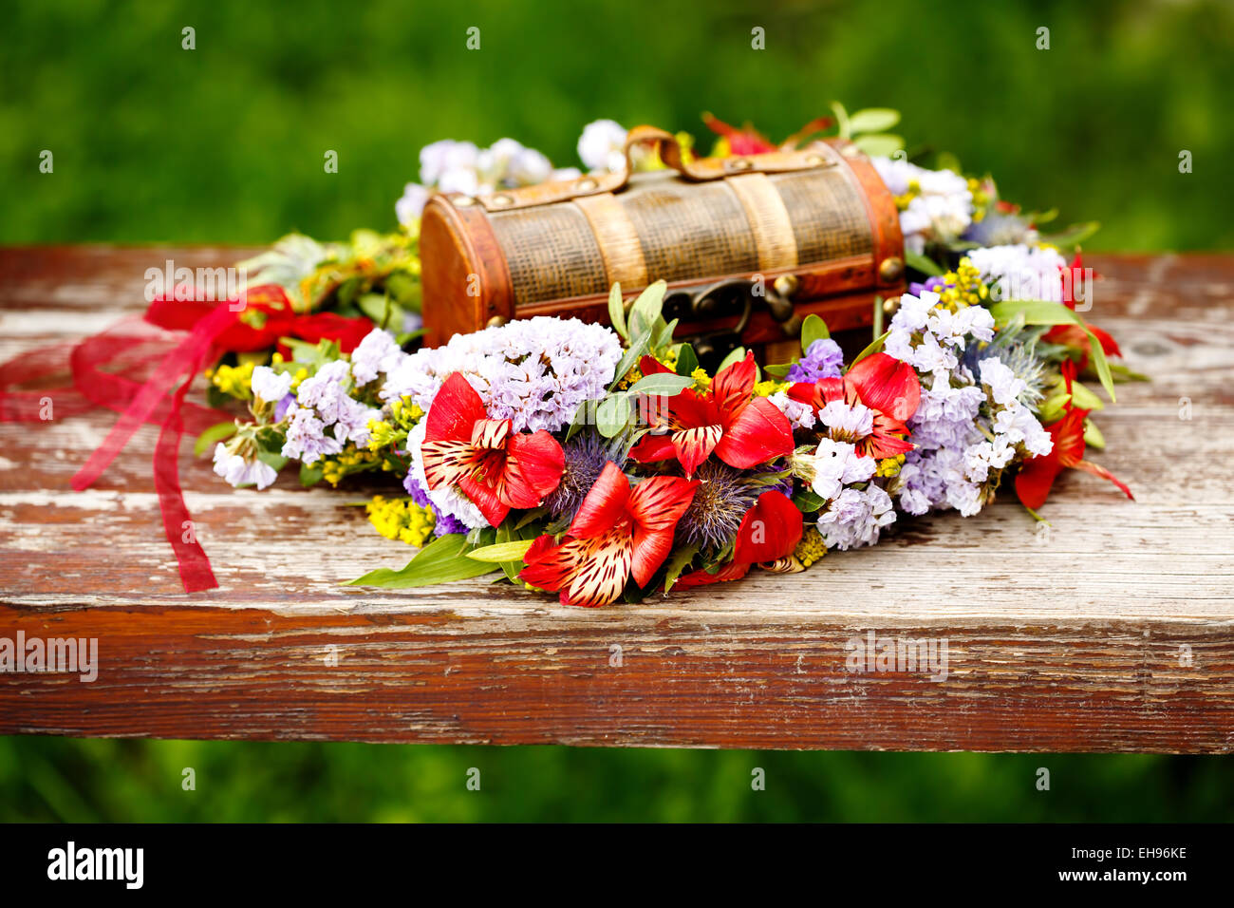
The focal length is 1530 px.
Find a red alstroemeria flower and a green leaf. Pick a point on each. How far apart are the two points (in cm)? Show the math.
Red alstroemeria flower: at (611, 539), depth ≈ 47.0 cm
Green leaf: at (430, 566), depth ≈ 48.9 cm
Difference in the image plane ≈ 5.9 cm
Depth difference = 48.9 - 47.0 = 1.9 cm
Total distance = sqrt(difference in the image plane^2 + depth difference^2) = sqrt(5.9^2 + 1.9^2) = 6.2 cm
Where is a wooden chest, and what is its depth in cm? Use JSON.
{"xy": [677, 237], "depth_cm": 54.5}
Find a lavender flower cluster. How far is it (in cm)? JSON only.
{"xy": [511, 368], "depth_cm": 47.4}
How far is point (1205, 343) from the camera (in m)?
0.64
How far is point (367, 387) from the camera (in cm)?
53.6
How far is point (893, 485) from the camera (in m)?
0.50
